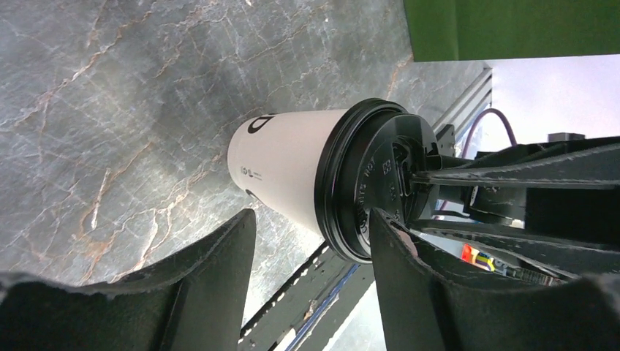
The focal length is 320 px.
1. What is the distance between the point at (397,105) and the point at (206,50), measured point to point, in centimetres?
About 12.5 centimeters
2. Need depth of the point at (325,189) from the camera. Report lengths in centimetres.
About 14.5 centimeters
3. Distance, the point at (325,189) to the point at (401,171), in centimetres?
About 4.7 centimeters
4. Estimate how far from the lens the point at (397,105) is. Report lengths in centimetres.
About 16.7 centimeters
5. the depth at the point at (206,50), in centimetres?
About 20.0 centimeters
